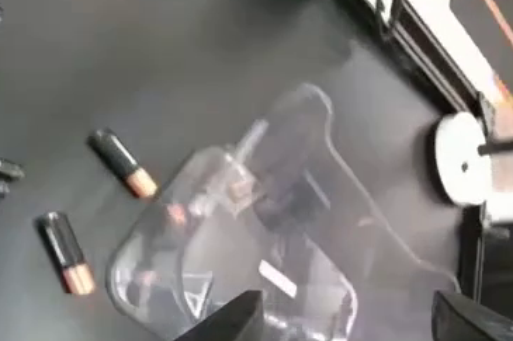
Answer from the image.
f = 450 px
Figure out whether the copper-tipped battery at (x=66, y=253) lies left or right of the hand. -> Left
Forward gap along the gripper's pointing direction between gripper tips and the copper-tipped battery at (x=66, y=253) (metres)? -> 0.15 metres
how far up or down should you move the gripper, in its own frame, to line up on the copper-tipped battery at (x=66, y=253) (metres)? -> Down: 0.05 metres
